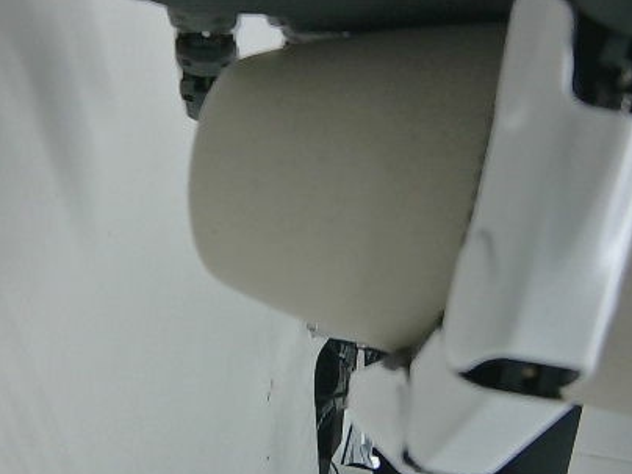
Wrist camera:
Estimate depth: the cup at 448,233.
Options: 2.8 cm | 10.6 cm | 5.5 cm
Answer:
10.6 cm
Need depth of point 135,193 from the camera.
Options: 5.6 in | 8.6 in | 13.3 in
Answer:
13.3 in
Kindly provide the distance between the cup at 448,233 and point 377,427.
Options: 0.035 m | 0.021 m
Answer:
0.035 m
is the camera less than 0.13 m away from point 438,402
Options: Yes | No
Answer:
Yes
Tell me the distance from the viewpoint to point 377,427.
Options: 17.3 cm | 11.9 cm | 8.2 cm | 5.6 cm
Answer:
11.9 cm
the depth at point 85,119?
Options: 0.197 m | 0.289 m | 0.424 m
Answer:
0.289 m
